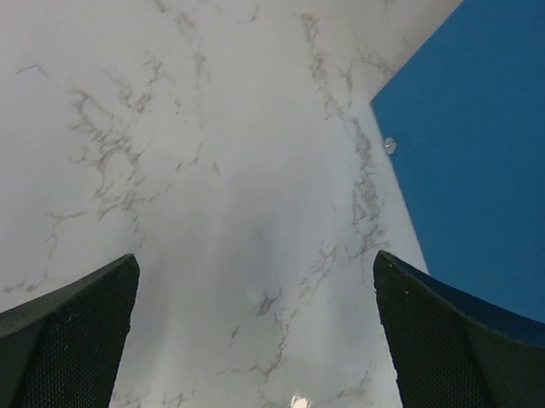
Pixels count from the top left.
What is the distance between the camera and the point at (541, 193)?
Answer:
167 millimeters
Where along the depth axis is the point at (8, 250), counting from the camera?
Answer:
190 millimeters
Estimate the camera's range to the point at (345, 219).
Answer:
241 millimeters
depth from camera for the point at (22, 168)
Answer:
203 millimeters
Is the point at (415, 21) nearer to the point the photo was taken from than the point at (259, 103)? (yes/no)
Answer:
no
